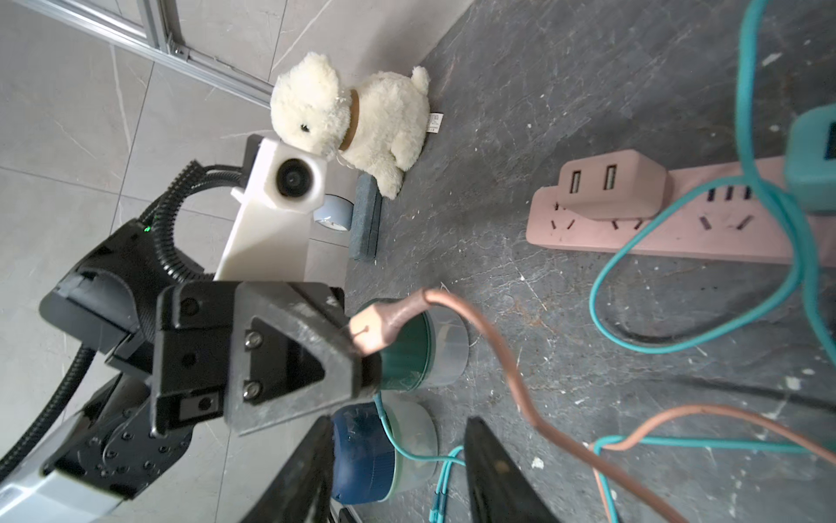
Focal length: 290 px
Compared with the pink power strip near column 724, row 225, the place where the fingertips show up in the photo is lower.
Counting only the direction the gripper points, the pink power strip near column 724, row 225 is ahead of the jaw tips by 79 mm.
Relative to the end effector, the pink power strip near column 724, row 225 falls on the right.
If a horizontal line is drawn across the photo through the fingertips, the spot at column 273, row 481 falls below it.
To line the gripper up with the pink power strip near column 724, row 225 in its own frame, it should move 162 mm to the right and 37 mm up.
